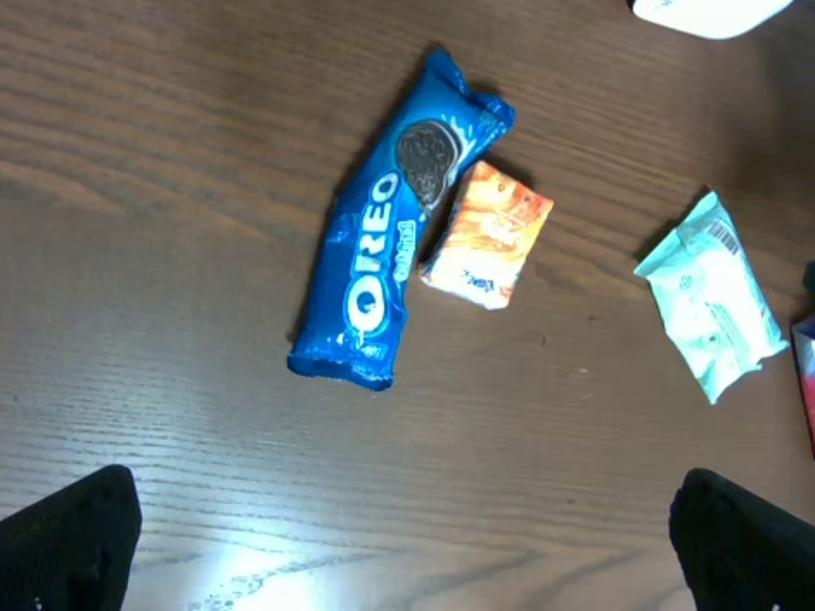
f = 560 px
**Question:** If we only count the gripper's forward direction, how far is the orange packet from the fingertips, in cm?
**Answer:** 23.5 centimeters along the approach axis.

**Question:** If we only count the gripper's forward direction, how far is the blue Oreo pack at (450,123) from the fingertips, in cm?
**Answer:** 24.6 centimeters along the approach axis.

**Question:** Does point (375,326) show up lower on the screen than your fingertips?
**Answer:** No.

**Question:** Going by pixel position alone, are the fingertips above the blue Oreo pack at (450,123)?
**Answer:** No.

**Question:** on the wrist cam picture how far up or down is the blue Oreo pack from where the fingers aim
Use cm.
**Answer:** Just 2.4 centimeters up.

